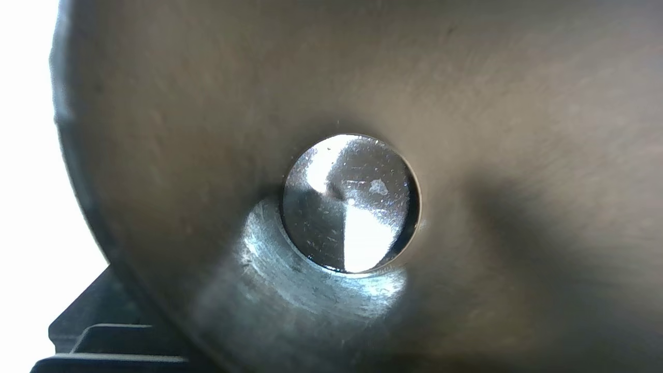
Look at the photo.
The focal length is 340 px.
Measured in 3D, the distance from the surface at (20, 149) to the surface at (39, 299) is 0.060 metres.
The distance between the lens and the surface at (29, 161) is 0.135 metres.
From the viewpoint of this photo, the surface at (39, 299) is 0.126 metres away.
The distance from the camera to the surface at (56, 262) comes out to 0.129 metres.
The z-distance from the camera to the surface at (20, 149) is 0.135 metres.
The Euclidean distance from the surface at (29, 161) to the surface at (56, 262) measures 0.043 metres.
